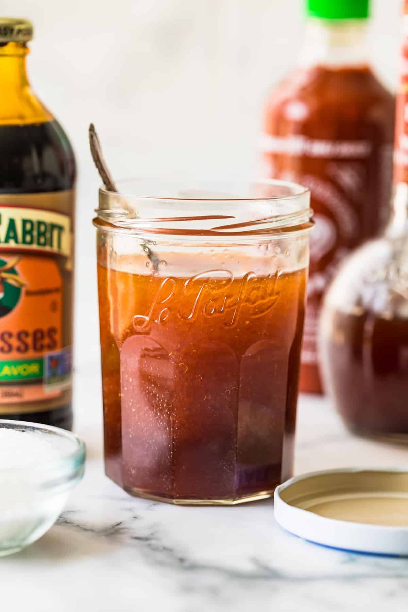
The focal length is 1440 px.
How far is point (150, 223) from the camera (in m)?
0.54
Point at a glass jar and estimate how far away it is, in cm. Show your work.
Position in the image: (202, 336)
Edge pixels: (197, 503), (206, 185)
Apparent size = √((206 - 197)² + (503 - 185)²) = 318 px
Real size ≈ 12.1 cm
Distance = focal length · real size / apparent size = 1440 · 12.1 / 318 = 54.8 cm
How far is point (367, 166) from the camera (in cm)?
70.6
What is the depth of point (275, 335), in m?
0.55
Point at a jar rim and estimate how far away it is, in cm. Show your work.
Position in the image: (205, 207)
Edge pixels: (95, 211), (310, 209)
Apparent size = √((310 - 95)² + (211 - 209)²) = 215 px
Real size ≈ 8.1 cm
Distance = focal length · real size / apparent size = 1440 · 8.1 / 215 = 54.3 cm
